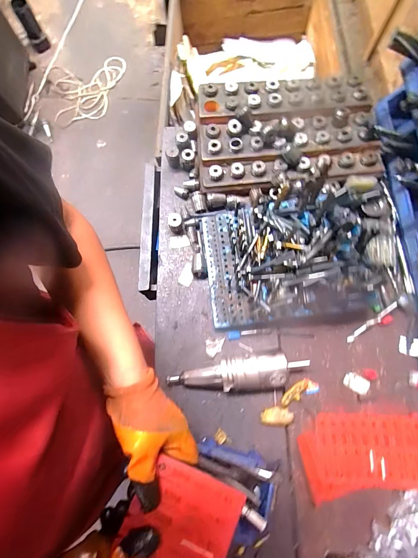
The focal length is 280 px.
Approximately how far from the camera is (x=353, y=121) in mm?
597

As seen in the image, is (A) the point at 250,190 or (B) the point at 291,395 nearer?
(B) the point at 291,395

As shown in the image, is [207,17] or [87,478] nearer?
[87,478]

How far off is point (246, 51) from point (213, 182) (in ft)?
3.642

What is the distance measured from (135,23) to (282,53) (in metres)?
1.482

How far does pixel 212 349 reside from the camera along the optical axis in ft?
1.748

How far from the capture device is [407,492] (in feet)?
1.521

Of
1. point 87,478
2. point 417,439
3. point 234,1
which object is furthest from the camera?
point 234,1

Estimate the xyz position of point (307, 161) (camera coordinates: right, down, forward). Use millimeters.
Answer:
(204, -244, 576)

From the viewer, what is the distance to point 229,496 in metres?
0.316

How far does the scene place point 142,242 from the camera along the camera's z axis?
650 mm

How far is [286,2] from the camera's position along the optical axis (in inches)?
43.94

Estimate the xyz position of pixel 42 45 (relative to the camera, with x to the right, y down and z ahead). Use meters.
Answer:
(-1.134, -1.592, 1.893)

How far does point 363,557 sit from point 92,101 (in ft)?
7.647

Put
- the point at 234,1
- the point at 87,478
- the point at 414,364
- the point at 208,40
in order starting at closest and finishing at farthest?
the point at 87,478
the point at 414,364
the point at 234,1
the point at 208,40

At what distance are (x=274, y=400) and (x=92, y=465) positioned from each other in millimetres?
311

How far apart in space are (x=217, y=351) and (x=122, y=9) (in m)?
2.735

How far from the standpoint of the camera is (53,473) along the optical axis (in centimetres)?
25.4

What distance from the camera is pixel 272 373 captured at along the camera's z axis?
47.0cm

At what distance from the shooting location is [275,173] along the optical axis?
58.2cm

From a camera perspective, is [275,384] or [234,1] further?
[234,1]

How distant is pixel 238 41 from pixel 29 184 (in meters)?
1.455

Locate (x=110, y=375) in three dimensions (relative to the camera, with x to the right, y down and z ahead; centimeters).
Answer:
(-11.2, 10.9, 31.5)
